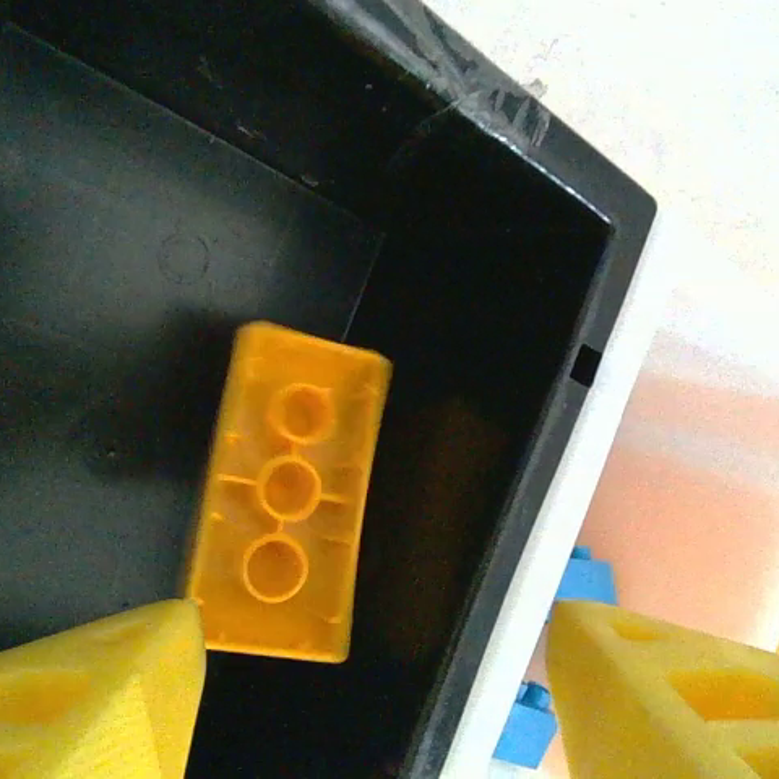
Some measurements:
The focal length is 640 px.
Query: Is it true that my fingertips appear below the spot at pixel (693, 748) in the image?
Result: No.
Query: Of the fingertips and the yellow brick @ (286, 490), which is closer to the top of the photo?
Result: The yellow brick @ (286, 490) is closer to the top edge than the fingertips.
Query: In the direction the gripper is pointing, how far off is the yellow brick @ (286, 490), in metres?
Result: Close to 0.04 m.
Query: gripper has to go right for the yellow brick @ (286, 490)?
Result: No
